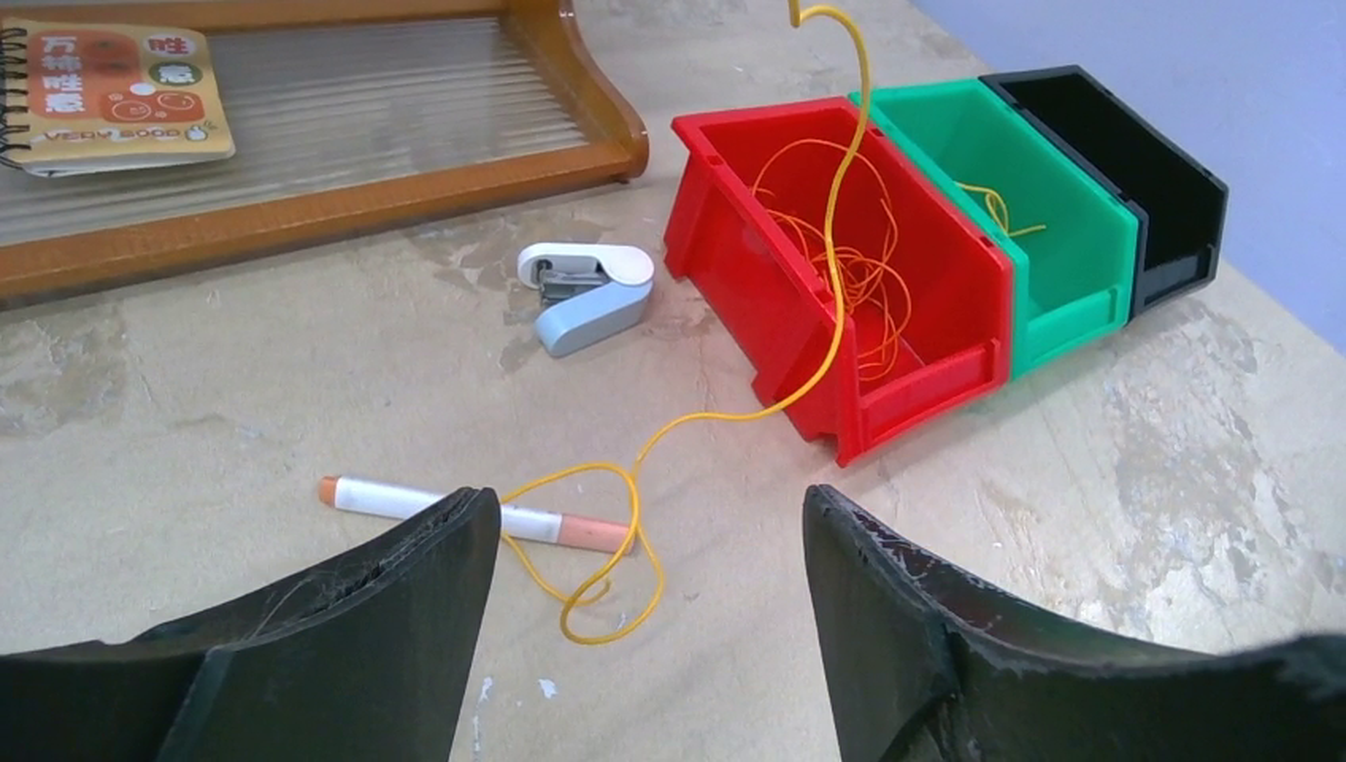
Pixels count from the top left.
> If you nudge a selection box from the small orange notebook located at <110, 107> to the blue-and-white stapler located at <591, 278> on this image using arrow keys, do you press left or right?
right
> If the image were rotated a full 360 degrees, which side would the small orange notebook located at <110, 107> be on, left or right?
left
